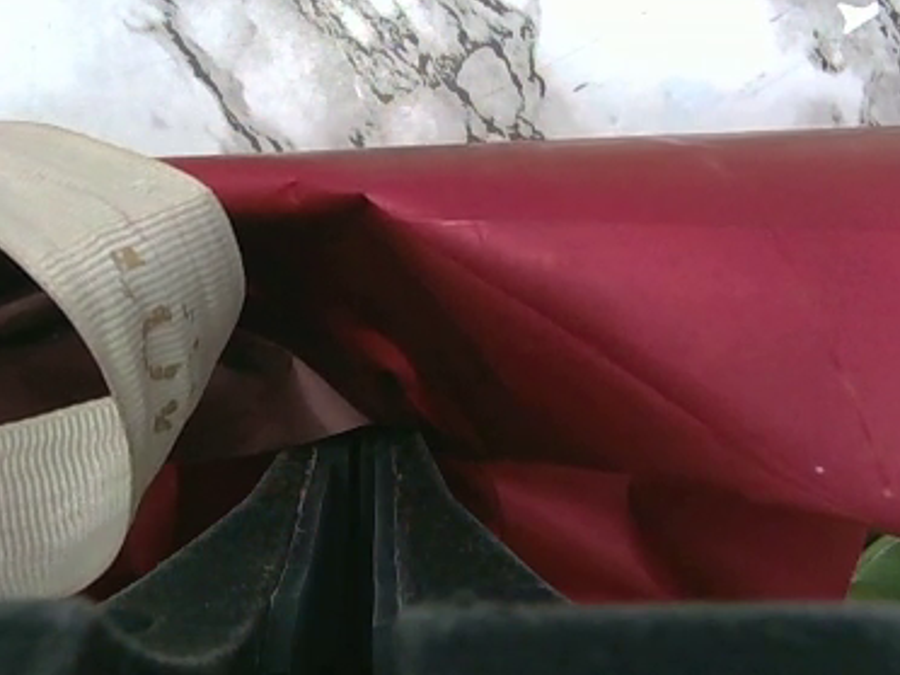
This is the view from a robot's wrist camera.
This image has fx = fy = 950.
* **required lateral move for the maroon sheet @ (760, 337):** right
